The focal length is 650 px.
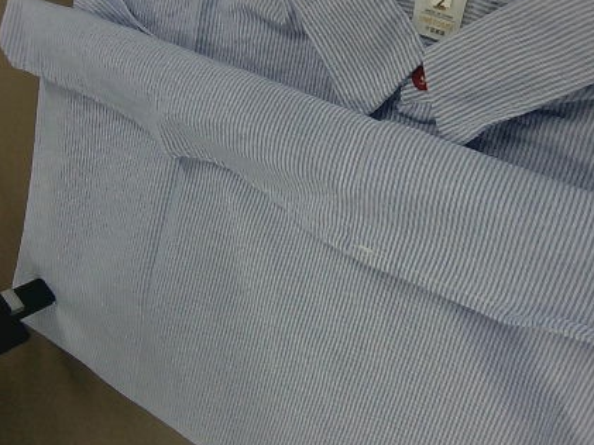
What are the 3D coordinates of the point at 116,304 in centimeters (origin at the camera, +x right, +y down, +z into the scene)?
(-12.3, 5.6, 46.6)

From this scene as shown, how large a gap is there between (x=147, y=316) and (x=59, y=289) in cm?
8.8

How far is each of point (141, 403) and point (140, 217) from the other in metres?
0.137

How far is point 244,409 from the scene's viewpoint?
1.385 feet

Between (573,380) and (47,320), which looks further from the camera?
(47,320)

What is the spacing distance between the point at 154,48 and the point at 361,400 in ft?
0.756

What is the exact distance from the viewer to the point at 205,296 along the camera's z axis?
0.420 meters

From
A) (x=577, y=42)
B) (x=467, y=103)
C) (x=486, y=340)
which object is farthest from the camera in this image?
(x=486, y=340)

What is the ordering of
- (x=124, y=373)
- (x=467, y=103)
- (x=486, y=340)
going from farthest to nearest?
1. (x=124, y=373)
2. (x=486, y=340)
3. (x=467, y=103)

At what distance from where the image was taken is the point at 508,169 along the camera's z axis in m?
0.283

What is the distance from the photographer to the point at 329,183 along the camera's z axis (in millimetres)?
327

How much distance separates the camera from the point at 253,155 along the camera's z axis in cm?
34.8

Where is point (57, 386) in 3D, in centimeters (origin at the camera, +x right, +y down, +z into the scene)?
(-18.8, 12.9, 54.2)

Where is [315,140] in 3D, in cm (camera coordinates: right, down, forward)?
(0.9, -4.1, 32.4)

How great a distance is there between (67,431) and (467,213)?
406 mm

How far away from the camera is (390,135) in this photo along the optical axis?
0.307 metres

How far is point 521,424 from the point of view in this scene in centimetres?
32.4

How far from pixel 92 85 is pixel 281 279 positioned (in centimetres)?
16.5

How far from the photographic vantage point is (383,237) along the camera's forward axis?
0.323m

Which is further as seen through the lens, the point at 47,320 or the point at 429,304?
the point at 47,320

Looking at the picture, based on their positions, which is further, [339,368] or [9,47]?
[9,47]

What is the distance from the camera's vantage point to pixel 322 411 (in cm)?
38.9

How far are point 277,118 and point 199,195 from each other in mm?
93
